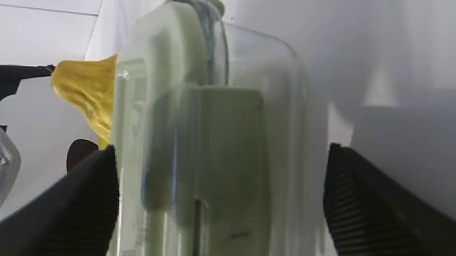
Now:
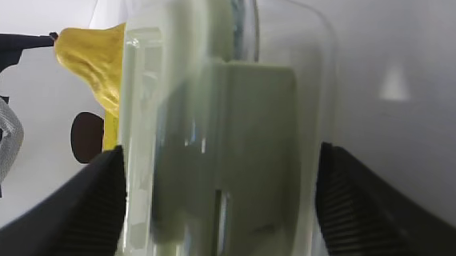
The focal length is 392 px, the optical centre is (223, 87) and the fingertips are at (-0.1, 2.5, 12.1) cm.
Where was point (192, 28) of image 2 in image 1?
[171, 59]
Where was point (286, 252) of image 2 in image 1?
out of view
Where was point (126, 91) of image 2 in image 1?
[118, 119]
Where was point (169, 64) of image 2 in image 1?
[152, 91]
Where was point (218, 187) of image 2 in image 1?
[197, 197]
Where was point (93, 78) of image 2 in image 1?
[87, 106]
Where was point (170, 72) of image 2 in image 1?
[153, 98]
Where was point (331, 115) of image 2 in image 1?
[301, 134]
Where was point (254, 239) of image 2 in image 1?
[231, 245]
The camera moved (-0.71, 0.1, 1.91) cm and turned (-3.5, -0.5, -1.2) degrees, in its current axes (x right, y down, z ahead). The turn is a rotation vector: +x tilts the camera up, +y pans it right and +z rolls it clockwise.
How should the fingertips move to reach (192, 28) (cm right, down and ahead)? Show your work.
Match in image 1: (171, 59)
Lens distortion: small
With the camera's turn undone = (171, 59) rotated by (3.5, 0.5, 1.2) degrees = (175, 34)
Disparity in x = 175 - 192 = -17 px
Pixels from centre = 175 - 223 = -48 px
Depth = (focal length * move right - pixels from centre * move ahead) / disparity = (392 * (-0.71) - (-48) * 1.91) / (-17) = (-278.32 - (-91.68)) / (-17) = -186.64 / (-17) = 11.0 cm
Right of the camera = (x - centre x) * depth / focal length = (192 - 223) * 11.0 / 392 = -0.9 cm
Down from the camera = (y - centre y) * depth / focal length = (28 - 87) * 11.0 / 392 = -1.7 cm
Offset = (right, down, depth) - fingertips = (-0.9, -1.7, 11.0) - (-0.1, 2.5, 12.1) = (-0.8, -4.2, -1.1) cm
Between the fingers? no
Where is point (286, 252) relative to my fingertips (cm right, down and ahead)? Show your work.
Match in image 1: out of view, so can't triangulate
Depth by eye ≈ 11.5 cm
Right of the camera = (x - centre x) * depth / focal length = (286 - 223) * 11.5 / 392 = 1.8 cm
Down from the camera = (y - centre y) * depth / focal length = (252 - 87) * 11.5 / 392 = 4.8 cm
Offset = (right, down, depth) - fingertips = (1.8, 4.8, 11.5) - (-0.1, 2.5, 12.1) = (1.9, 2.3, -0.6) cm
Between the fingers? maybe
